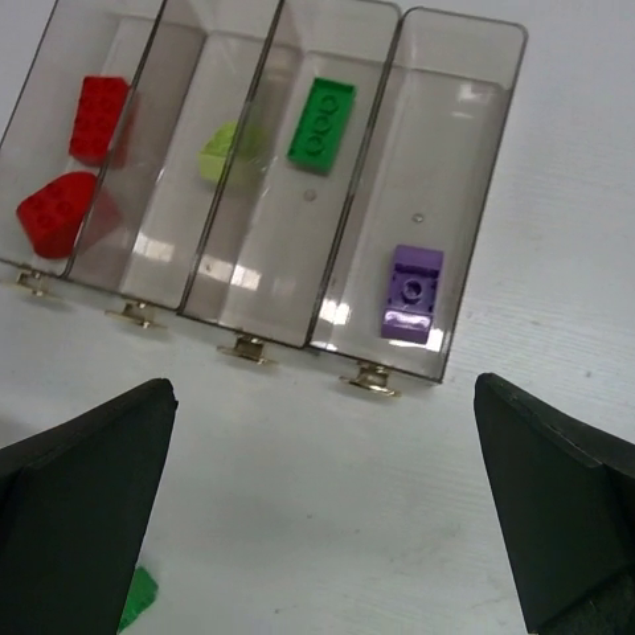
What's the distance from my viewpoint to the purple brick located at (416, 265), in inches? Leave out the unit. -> 13.2
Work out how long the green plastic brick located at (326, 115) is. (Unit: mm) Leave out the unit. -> 68
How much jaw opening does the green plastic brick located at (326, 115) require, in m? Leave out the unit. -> 0.034
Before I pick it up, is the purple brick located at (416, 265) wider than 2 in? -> Nope.
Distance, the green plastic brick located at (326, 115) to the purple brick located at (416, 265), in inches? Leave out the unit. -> 5.0
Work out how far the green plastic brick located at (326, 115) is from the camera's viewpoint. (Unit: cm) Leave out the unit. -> 36.8
